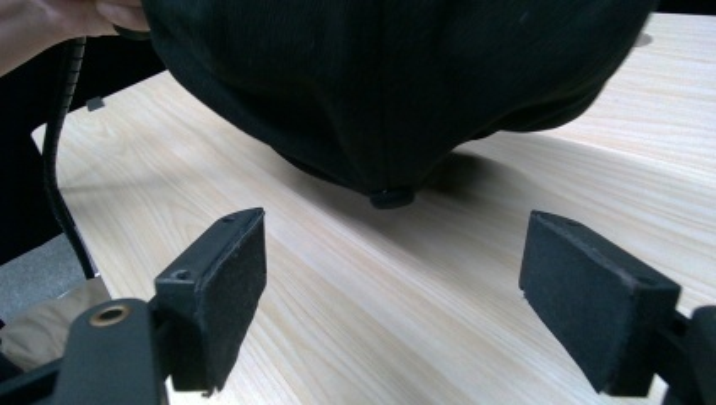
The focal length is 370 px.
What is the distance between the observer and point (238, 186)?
1.037 feet

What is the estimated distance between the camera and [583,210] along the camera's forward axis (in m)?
0.224

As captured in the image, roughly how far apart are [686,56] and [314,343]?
0.390 m

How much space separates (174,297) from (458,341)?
6.06 inches

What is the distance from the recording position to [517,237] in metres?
0.220

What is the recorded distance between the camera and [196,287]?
6.4 centimetres

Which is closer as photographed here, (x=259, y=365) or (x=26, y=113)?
(x=259, y=365)

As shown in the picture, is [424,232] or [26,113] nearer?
[424,232]

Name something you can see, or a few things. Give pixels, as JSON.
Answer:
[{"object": "cap", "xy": [389, 83]}]

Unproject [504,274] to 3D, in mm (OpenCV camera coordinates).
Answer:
(82, 39, 204)

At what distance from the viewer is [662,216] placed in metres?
0.210

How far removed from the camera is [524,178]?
0.833ft

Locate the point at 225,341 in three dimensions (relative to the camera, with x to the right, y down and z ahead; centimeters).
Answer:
(-2.6, 2.8, 7.4)

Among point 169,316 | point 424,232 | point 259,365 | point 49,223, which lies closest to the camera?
point 169,316

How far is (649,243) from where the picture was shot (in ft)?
0.654

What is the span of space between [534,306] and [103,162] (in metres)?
0.447

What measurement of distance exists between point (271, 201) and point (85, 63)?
108.4 cm

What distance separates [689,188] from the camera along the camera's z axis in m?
0.221
